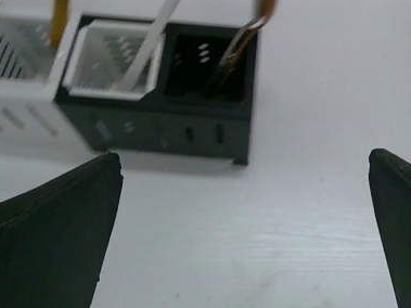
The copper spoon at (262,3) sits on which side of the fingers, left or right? right
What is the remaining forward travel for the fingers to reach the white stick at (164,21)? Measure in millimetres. 247
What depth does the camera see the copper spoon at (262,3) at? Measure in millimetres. 398
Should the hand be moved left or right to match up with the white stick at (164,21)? left
